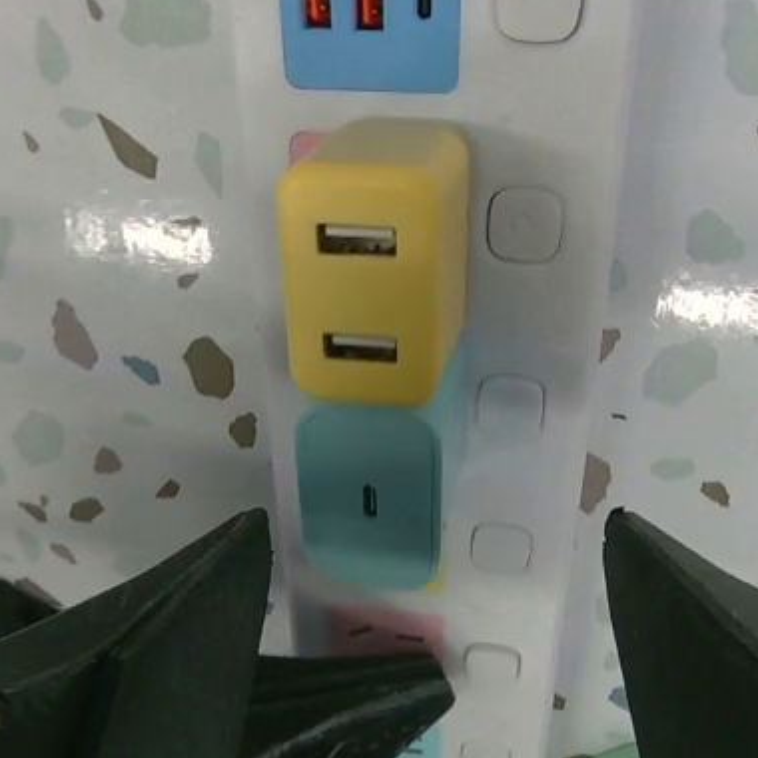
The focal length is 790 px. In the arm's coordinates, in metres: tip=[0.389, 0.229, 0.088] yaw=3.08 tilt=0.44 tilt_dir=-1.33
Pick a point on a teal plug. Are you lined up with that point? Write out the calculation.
Teal plug: pixel (376, 463)
Spot straight below the gripper: (435, 529)
Offset right in the picture ≈ -0.011 m
Offset up in the picture ≈ 0.014 m
Picture right, in the arm's axes = (cos(yaw), sin(yaw)) = (cos(3.08), sin(3.08)) = (-0.998, 0.062)
Picture up, in the arm's axes = (-sin(yaw), cos(yaw)) = (-0.062, -0.998)
Move = offset right · picture right + offset up · picture up = -0.011 · (-0.998, 0.062) + 0.014 · (-0.062, -0.998) = (0.010, -0.015) m
New position = tip + move = (0.389, 0.229) + (0.010, -0.015) = (0.399, 0.214) m
Length of the move = √(0.010² + (-0.015)²) = 0.018 m
Lined up (within 0.02 m)? 0.018 < 0.02, so yes
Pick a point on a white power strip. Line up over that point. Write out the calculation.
White power strip: pixel (539, 98)
Spot straight below the gripper: (435, 529)
Offset right in the picture ≈ 0.014 m
Offset up in the picture ≈ 0.074 m
Picture right, in the arm's axes = (cos(yaw), sin(yaw)) = (cos(3.08), sin(3.08)) = (-0.998, 0.062)
Picture up, in the arm's axes = (-sin(yaw), cos(yaw)) = (-0.062, -0.998)
Move = offset right · picture right + offset up · picture up = 0.014 · (-0.998, 0.062) + 0.074 · (-0.062, -0.998) = (-0.019, -0.073) m
New position = tip + move = (0.389, 0.229) + (-0.019, -0.073) = (0.370, 0.156) m
Length of the move = √((-0.019)² + (-0.073)²) = 0.075 m
Lined up to begin with (within 0.02 m)? 0.075 ≥ 0.02, so no
